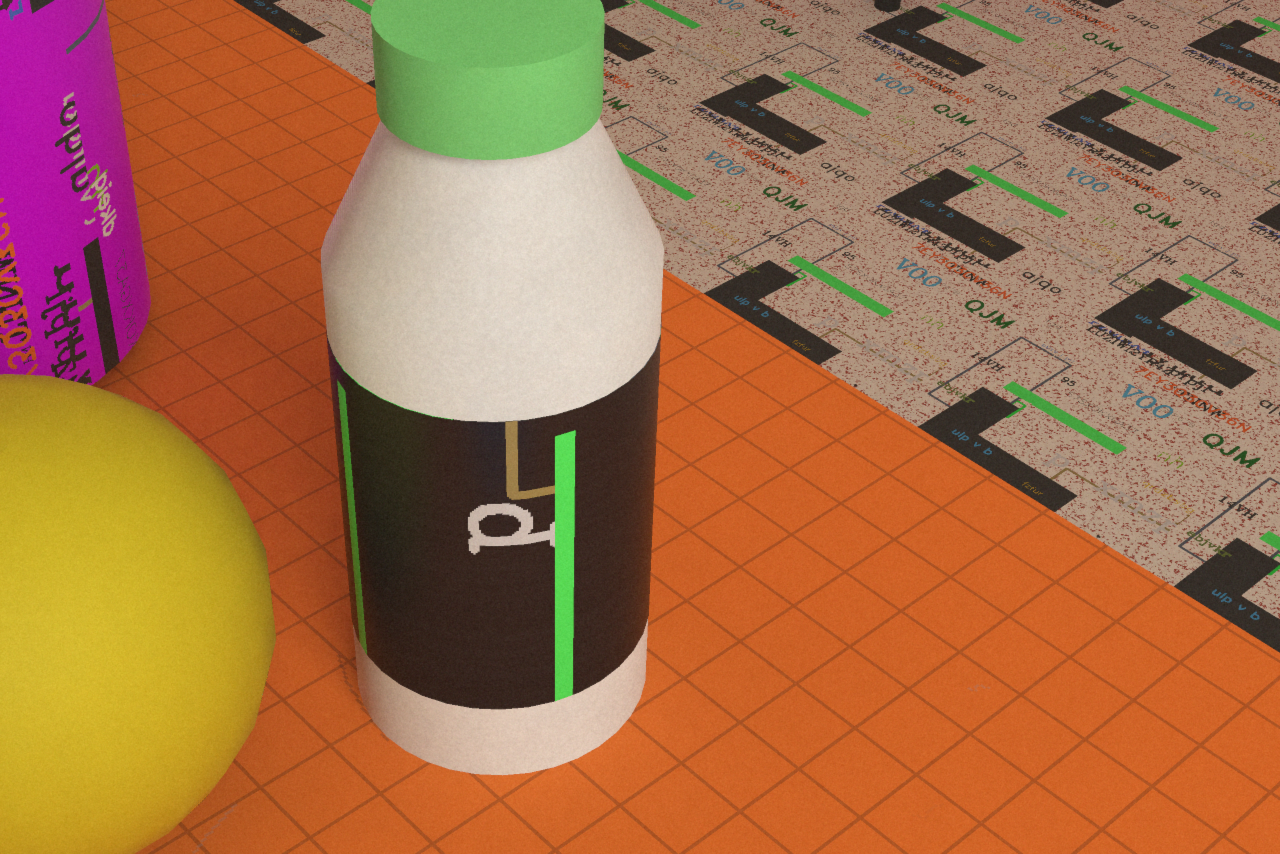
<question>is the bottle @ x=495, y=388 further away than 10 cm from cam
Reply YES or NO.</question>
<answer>YES</answer>
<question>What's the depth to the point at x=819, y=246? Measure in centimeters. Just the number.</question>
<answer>171</answer>
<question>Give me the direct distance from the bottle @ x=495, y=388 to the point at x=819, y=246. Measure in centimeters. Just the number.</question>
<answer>147</answer>
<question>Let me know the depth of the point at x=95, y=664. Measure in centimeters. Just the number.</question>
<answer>25</answer>
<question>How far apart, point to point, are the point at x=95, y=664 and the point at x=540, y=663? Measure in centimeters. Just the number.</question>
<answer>7</answer>
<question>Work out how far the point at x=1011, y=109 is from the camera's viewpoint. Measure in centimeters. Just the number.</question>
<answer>191</answer>
